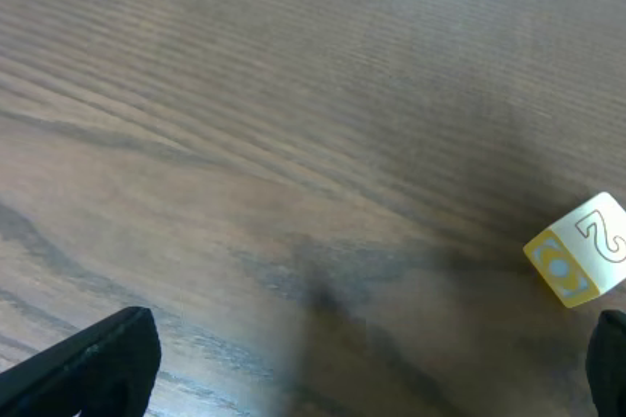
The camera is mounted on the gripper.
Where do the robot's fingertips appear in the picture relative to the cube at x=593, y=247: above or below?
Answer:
below
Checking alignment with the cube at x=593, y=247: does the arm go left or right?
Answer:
right
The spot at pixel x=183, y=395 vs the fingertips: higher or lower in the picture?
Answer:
lower
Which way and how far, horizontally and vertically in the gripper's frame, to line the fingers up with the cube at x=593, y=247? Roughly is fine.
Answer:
right by 82 mm, down by 29 mm
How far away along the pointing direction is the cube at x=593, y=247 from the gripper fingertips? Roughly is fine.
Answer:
70 mm
